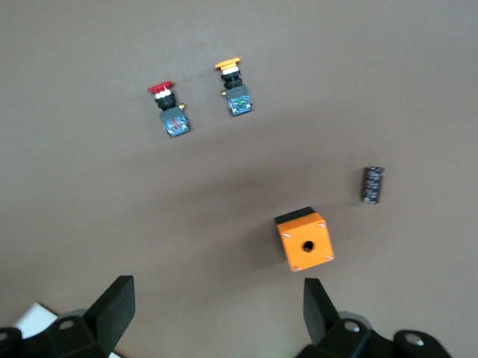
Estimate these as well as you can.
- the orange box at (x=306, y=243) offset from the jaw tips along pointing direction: 0.316 meters.
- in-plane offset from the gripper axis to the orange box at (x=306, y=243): Right 0.125 meters, down 0.085 meters.
